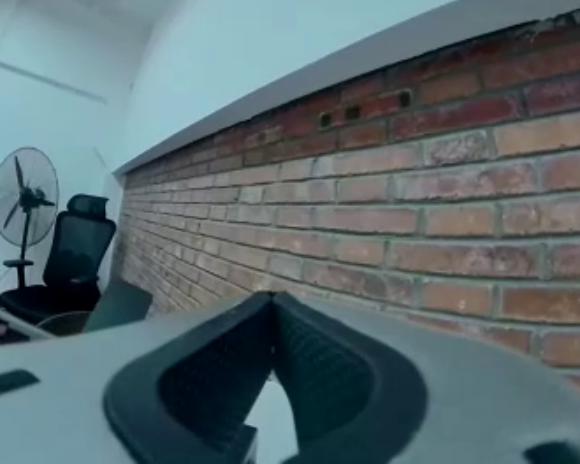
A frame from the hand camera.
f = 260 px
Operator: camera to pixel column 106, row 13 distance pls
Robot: Approximately 182.7 centimetres
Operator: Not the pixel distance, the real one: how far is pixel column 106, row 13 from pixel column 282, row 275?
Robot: Approximately 329.7 centimetres
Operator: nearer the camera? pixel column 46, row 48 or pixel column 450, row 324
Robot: Pixel column 450, row 324
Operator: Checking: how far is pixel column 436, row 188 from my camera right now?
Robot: Approximately 40.6 centimetres
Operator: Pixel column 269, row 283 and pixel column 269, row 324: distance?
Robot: Approximately 56.5 centimetres
